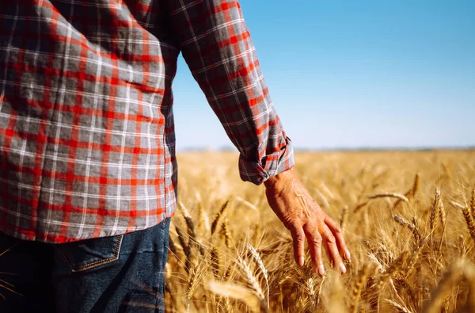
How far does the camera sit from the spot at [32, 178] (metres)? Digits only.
0.747
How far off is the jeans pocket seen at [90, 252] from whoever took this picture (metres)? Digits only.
0.783
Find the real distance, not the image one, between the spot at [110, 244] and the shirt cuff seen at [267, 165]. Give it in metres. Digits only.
0.325
